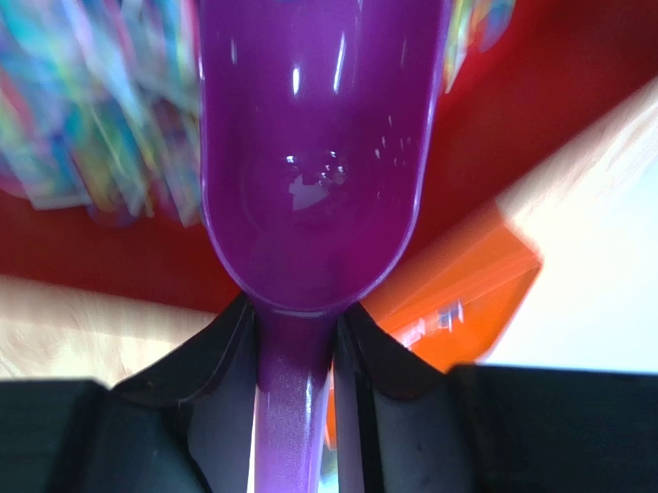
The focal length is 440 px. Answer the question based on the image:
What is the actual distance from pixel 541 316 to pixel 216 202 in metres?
0.57

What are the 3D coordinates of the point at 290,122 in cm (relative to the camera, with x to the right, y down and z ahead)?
(-1.0, -3.0, 10.8)

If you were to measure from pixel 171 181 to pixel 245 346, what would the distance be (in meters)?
0.11

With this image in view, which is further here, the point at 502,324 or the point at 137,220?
the point at 502,324

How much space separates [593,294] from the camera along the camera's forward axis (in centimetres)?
53.1

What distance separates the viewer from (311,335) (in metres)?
0.11

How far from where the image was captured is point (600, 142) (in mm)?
372

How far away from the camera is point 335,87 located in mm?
105

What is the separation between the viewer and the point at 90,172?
0.528ft

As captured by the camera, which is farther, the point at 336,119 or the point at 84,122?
the point at 84,122

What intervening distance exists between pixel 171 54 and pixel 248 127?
0.06m

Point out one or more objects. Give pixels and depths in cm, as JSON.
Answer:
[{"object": "purple scoop", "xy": [312, 154], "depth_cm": 11.1}]

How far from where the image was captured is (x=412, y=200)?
0.11 meters

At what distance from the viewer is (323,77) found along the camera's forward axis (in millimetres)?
104

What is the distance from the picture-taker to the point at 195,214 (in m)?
0.20

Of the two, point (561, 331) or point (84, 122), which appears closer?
point (84, 122)

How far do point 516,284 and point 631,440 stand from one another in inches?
14.00

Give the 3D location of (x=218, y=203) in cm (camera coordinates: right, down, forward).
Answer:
(-2.8, -1.1, 11.1)
